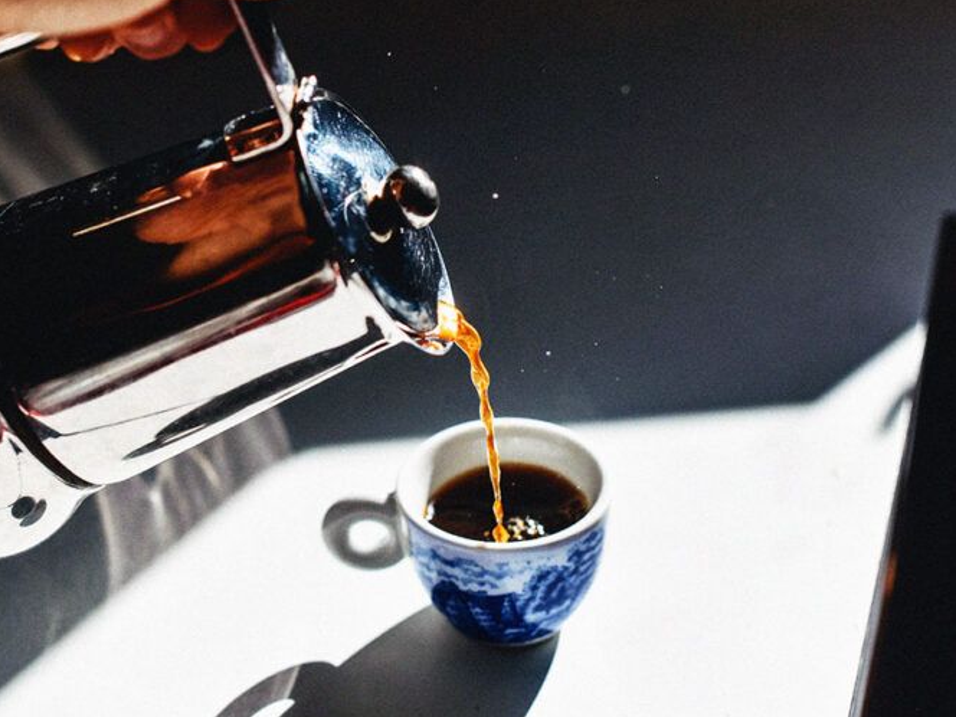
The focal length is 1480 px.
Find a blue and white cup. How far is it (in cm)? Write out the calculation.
Position in the image: (484, 566)
Opposite edges: (327, 513), (598, 552)
Size in the image = √((598 - 327)² + (552 - 513)²) = 274 px
Real size ≈ 8.5 cm
Depth = focal length · real size / size in the image = 1480 · 8.5 / 274 = 45.9 cm
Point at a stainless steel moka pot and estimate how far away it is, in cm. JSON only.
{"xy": [146, 317], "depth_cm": 36.2}
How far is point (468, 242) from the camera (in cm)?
61.5
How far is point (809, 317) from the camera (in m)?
0.64
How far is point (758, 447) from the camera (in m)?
0.56
